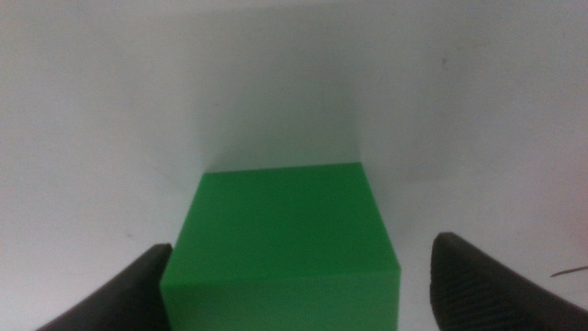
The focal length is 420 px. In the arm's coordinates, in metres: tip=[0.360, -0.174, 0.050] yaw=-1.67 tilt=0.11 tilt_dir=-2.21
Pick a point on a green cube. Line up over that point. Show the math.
Green cube: pixel (282, 266)
Going straight down, the gripper lands at: (299, 234)
Gap right in the picture ≈ -0.008 m
Gap up in the picture ≈ 0.021 m (as if seen from straight overhead; perspective puts the point's pixel below the landing spot)
Picture right, in the arm's axes = (cos(yaw), sin(yaw)) = (cos(-1.67), sin(-1.67)) = (-0.099, -0.995)
Picture up, in the arm's axes = (-sin(yaw), cos(yaw)) = (0.995, -0.099)
Move = gap right * picture right + gap up * picture up = -0.008 * (-0.099, -0.995) + 0.021 * (0.995, -0.099) = (0.022, 0.006) m
Goal = tip + move = (0.360, -0.174) + (0.022, 0.006) = (0.382, -0.168) m
Length of the move = sqrt(0.022^2 + 0.006^2) = 0.023 m
Lined up before moving (within 0.02 m)? 0.023 >= 0.02, so no
